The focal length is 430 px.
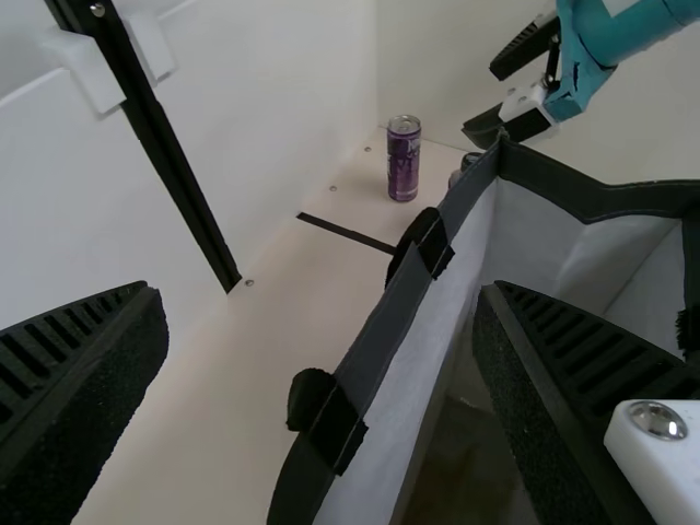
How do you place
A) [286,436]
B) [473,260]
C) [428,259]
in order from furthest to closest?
[286,436], [473,260], [428,259]

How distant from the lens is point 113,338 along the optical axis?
3.51 inches

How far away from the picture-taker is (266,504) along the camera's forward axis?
1.664 feet

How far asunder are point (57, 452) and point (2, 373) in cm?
2.0

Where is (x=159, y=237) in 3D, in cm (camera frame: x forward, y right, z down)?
(54.2, -24.3, -2.3)

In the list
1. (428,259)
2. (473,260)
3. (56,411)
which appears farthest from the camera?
(473,260)

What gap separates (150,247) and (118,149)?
0.132 meters

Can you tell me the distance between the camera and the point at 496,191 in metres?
0.290

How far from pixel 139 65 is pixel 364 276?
42.7 cm

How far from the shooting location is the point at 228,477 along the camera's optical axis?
1.739 ft

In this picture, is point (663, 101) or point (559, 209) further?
point (663, 101)

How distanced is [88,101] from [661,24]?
481mm

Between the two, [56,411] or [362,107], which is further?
[362,107]

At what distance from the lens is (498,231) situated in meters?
0.305

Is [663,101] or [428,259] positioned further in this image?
[663,101]

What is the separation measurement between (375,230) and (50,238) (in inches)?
19.27

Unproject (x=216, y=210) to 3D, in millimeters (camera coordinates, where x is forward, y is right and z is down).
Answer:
(615, -194, -65)

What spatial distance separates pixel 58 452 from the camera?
0.071m

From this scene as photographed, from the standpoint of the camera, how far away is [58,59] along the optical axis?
1.243ft

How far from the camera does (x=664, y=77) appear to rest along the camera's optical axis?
626 millimetres

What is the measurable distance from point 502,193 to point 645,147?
1.979 feet

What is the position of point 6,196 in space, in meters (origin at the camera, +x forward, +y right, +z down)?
(0.378, -0.308, -0.053)

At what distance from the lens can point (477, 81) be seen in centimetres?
76.8
